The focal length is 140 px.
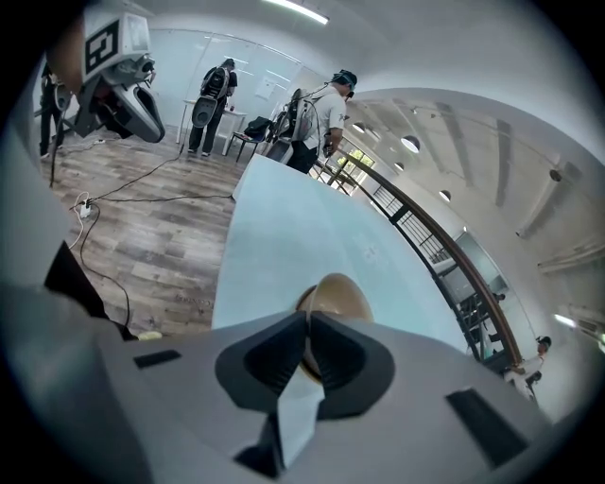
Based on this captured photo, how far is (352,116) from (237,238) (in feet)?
21.898

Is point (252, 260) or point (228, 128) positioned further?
point (228, 128)

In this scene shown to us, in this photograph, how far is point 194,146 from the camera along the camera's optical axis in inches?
65.94

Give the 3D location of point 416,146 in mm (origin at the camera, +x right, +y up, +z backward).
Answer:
(2488, 2120, -2467)

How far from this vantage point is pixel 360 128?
4330 millimetres

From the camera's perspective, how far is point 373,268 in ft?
1.237

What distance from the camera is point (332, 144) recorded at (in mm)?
1169

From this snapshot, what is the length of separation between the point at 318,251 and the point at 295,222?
3.56 inches

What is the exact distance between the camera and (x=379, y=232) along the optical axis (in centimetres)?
65.7

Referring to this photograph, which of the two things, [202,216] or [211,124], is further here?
[211,124]

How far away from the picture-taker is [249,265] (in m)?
0.198

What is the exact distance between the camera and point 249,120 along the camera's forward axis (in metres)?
2.634

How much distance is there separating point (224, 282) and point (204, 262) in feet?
3.285

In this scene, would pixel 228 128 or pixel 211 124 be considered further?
pixel 228 128

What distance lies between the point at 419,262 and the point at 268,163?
0.947 m

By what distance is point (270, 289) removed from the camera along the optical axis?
0.189 metres

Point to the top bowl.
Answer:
[337,294]

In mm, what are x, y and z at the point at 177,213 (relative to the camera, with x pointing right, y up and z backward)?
(-1184, 233, -1010)
